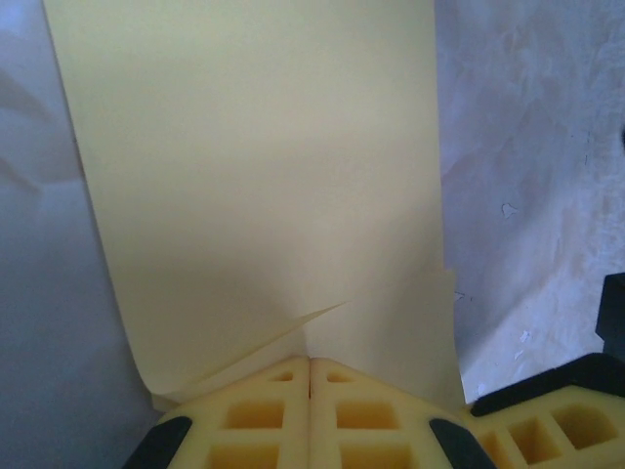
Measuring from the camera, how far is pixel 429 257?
12.7 centimetres

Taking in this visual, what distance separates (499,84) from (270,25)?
0.11 m

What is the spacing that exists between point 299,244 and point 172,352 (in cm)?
3.6

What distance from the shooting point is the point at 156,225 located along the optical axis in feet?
0.23

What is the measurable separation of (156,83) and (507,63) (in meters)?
0.14

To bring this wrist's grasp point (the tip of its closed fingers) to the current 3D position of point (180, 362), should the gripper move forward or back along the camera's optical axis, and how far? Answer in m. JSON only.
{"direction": "back", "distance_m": 0.020}

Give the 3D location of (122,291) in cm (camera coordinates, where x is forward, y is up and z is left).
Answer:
(6.6, -0.9, 3.2)

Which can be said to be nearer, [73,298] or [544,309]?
[73,298]

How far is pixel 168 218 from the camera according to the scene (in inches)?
2.75

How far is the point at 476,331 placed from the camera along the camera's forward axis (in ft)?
0.52

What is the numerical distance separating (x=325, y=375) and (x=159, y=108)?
0.202 feet

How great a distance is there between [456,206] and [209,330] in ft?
0.32

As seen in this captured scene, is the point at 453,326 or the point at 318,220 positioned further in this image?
the point at 453,326

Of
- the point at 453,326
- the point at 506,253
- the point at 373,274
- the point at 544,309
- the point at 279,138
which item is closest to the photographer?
the point at 279,138

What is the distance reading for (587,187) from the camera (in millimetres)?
242

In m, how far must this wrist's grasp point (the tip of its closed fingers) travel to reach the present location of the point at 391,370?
0.04

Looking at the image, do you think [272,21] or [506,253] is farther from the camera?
[506,253]

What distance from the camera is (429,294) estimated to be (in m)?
0.13

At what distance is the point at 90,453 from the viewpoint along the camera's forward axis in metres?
0.07

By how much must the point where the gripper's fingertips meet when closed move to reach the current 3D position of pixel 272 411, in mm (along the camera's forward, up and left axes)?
(-21, 1, 7)

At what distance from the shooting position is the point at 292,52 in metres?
0.08

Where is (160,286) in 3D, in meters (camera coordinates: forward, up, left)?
(0.070, -0.009, 0.027)

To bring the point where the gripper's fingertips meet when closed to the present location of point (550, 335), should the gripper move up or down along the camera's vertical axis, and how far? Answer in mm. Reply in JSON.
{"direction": "down", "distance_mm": 23}

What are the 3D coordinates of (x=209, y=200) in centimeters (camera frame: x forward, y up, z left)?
(7.5, 0.7, 1.9)

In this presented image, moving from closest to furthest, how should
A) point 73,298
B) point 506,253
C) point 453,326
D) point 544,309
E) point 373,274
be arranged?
point 73,298, point 373,274, point 453,326, point 506,253, point 544,309

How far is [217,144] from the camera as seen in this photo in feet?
0.24
